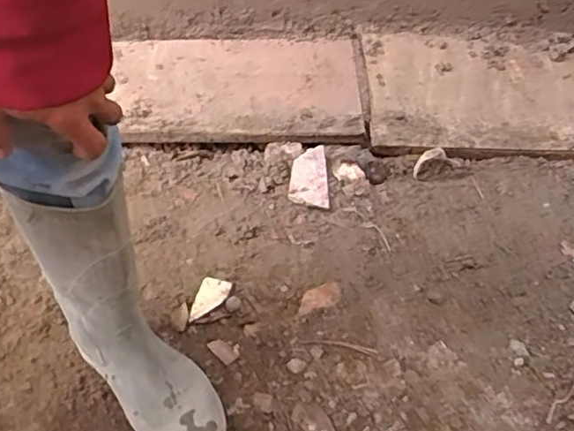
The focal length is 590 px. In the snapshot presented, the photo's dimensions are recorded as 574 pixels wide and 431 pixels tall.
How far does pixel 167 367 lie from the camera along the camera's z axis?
776mm

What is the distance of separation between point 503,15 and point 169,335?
965 millimetres

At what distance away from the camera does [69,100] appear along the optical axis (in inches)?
18.31

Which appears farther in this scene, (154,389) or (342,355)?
(342,355)

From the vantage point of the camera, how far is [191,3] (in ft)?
3.982

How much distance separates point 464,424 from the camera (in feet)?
2.621

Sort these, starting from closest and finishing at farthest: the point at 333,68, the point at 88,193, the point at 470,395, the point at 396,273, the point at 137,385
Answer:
the point at 88,193
the point at 137,385
the point at 470,395
the point at 396,273
the point at 333,68

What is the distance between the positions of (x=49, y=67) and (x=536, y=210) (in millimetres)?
921

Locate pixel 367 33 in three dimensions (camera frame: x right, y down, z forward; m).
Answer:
(0.175, -0.397, 1.258)

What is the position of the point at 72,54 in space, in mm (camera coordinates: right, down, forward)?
(-159, -120, 441)

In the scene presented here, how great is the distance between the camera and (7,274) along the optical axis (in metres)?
0.923

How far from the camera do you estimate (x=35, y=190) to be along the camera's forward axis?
1.806 feet

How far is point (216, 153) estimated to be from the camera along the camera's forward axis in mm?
1128

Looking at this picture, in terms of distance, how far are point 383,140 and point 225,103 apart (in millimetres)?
312

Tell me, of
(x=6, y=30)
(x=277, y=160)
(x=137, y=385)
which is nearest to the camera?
(x=6, y=30)

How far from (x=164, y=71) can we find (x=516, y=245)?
0.755 m

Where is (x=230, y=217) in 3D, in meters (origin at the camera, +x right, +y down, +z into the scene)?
(-0.096, 0.002, 1.031)

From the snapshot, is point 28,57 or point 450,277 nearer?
point 28,57

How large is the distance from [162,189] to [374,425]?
0.543 meters

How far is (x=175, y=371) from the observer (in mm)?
776

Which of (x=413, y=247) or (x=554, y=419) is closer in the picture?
(x=554, y=419)

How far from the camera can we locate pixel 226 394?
81.2 cm

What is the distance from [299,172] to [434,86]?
1.161 feet
